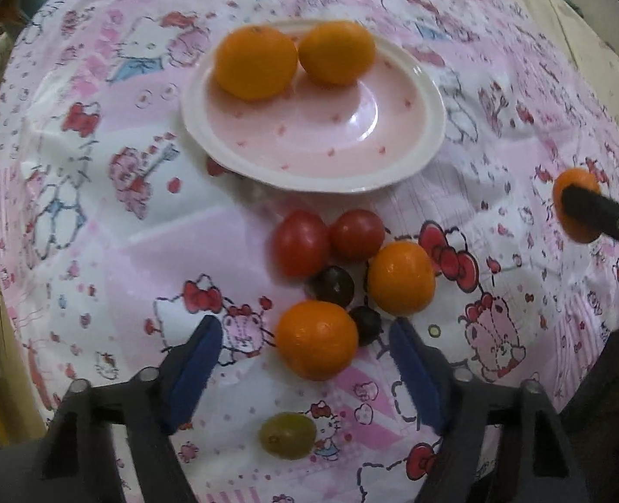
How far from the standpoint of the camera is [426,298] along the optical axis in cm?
13.7

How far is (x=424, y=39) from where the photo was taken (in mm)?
208

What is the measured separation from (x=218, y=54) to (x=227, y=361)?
0.669 feet

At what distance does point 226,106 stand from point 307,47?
76 millimetres

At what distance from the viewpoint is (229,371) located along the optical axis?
5.20 inches

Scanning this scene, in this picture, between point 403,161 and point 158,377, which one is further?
point 403,161

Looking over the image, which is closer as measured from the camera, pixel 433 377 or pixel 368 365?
pixel 433 377

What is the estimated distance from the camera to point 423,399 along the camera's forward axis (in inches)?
2.85

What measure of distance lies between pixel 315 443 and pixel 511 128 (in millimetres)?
330

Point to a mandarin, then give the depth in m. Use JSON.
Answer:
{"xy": [316, 340], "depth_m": 0.117}

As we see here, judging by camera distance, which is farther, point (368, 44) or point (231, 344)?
point (368, 44)

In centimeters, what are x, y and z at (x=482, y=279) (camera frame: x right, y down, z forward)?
(12.2, 2.0, 16.0)

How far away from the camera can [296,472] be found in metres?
0.12

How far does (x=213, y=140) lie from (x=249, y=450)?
0.19 metres

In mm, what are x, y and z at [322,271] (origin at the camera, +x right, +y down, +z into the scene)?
(7, 11, 147)

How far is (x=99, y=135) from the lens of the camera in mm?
139

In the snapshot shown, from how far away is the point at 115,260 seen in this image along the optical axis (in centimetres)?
13.1

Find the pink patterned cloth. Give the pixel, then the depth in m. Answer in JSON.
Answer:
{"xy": [86, 241], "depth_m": 0.128}

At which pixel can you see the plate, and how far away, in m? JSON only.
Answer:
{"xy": [429, 102], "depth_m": 0.173}

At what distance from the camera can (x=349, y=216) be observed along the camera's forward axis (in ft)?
0.48
